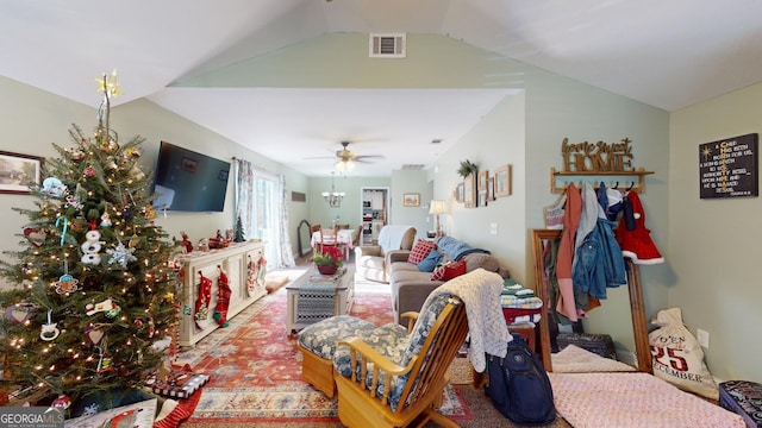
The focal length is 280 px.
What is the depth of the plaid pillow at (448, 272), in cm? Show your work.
Opposite edges: (431, 277), (466, 265)
Physical size: about 37.7 cm
Size in pixels = sqrt((466 - 431)^2 + (277 - 265)^2) = 37 px
Distance = focal length * physical size / size in pixels = 280 * 37.7 / 37 = 285.3 cm
